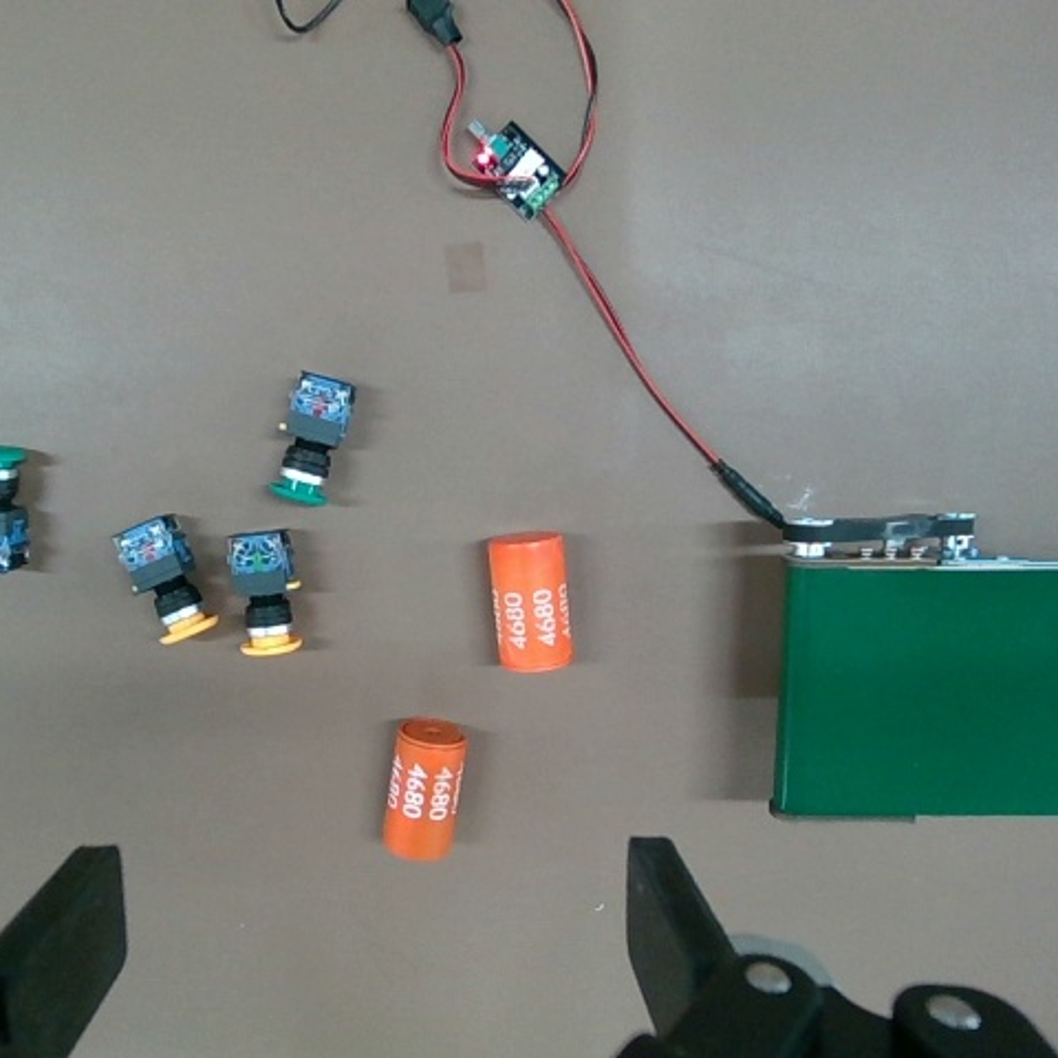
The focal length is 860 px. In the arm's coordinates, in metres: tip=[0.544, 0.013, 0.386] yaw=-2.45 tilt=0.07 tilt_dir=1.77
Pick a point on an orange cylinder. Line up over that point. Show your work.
Orange cylinder: at (430, 750)
Spot straight below the gripper: (440, 541)
Gap right in the picture ≈ -0.006 m
Gap up in the picture ≈ -0.123 m
Picture right, in the arm's axes = (cos(yaw), sin(yaw)) = (cos(-2.45), sin(-2.45)) = (-0.770, -0.638)
Picture up, in the arm's axes = (-sin(yaw), cos(yaw)) = (0.638, -0.770)
Move = gap right × picture right + gap up × picture up = -0.006 × (-0.770, -0.638) + (-0.123) × (0.638, -0.770) = (-0.074, 0.099) m
Target = tip + move = (0.544, 0.013) + (-0.074, 0.099) = (0.470, 0.112) m
Distance to move = √((-0.074)² + 0.099²) = 0.124 m
Lined up already (within 0.02 m)? 0.124 ≥ 0.02, so no
